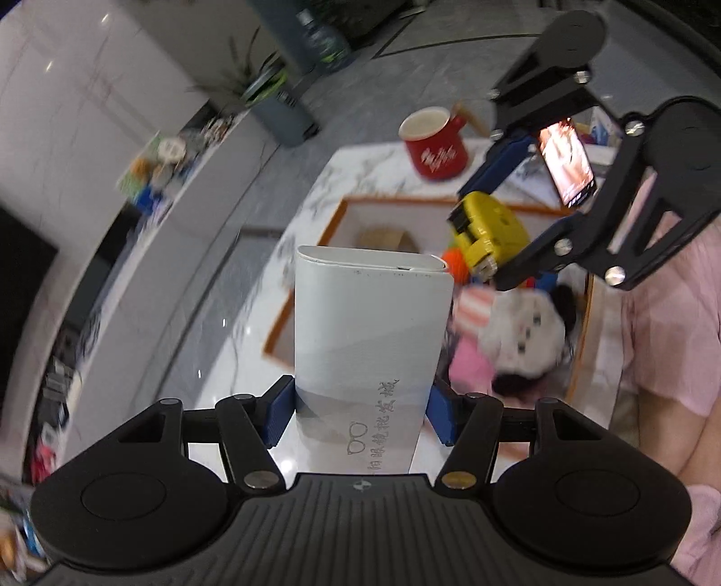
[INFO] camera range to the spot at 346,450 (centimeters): 13.0
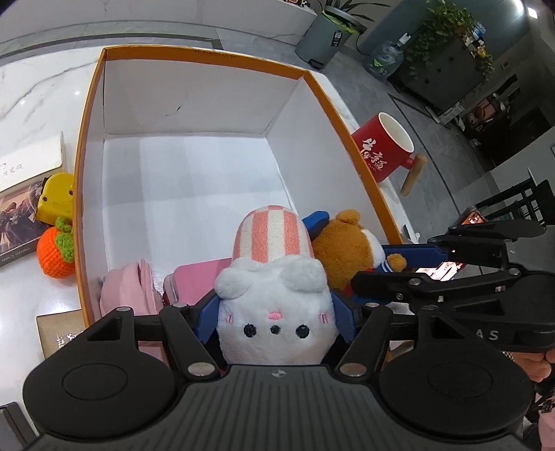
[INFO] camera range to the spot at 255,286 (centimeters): 11.5
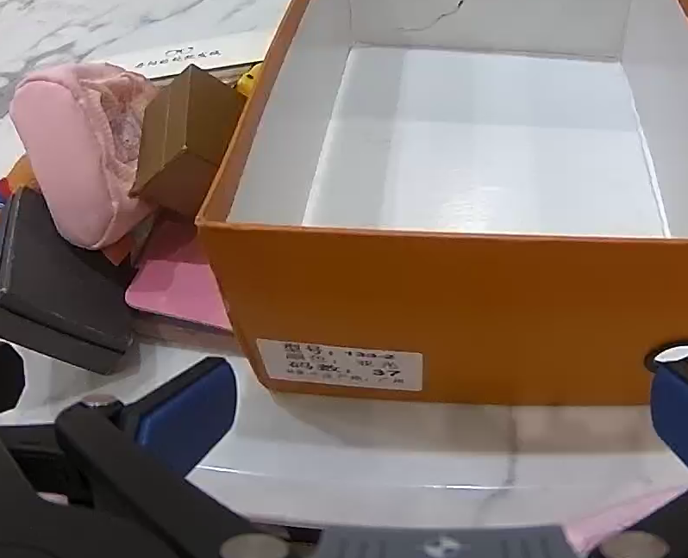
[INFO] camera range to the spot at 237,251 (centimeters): 23.0
